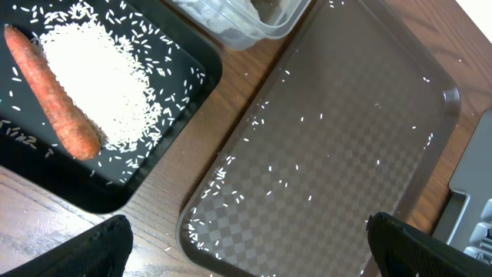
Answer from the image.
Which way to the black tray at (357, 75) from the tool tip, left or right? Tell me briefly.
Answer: From what I can see, right.
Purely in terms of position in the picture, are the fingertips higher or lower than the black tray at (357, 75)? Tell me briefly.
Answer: The fingertips are lower in the picture.
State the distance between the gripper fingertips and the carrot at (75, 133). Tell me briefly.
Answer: Estimated at 0.199m.
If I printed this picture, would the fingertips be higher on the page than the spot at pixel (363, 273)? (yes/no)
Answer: Yes.
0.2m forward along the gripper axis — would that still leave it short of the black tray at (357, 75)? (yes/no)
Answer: yes
